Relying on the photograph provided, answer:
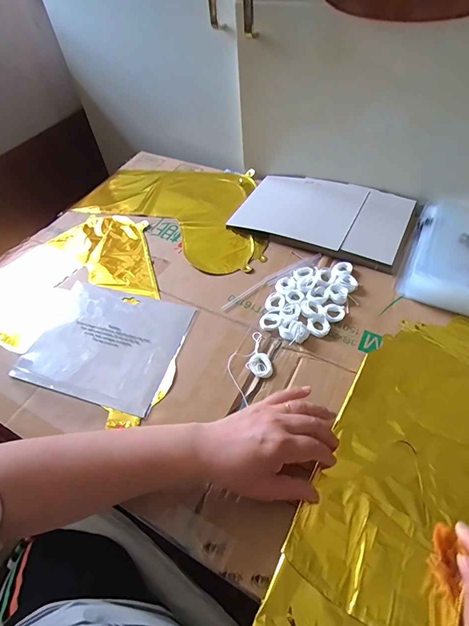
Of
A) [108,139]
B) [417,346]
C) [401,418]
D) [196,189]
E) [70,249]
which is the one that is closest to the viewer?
[401,418]

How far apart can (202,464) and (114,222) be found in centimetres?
48.5

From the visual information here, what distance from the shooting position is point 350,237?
1.830 feet

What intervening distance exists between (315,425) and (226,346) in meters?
0.16

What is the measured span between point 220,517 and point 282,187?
542 mm

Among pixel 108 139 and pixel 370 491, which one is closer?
pixel 370 491

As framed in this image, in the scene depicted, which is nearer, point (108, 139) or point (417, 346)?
point (417, 346)

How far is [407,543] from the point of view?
32.8 cm

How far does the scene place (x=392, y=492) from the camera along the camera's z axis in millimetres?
352

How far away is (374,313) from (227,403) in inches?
9.24

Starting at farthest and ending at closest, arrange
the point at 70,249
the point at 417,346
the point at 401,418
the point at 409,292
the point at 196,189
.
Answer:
the point at 196,189, the point at 70,249, the point at 409,292, the point at 417,346, the point at 401,418

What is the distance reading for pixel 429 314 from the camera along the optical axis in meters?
0.48

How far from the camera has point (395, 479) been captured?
0.36m

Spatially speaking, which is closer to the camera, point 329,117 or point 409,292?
point 409,292

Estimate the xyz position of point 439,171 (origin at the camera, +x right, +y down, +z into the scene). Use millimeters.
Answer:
(476, -329, 836)

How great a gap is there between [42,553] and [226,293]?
464mm

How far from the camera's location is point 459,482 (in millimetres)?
357

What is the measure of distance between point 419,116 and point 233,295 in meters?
0.61

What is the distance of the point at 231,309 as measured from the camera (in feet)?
1.67

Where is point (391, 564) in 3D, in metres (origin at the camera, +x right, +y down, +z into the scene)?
(0.140, 0.224, 0.319)

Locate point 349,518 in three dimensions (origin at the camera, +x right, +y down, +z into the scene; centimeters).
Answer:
(11.0, 19.6, 34.1)

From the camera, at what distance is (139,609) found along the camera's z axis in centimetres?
42.1

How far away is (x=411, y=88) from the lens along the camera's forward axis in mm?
735
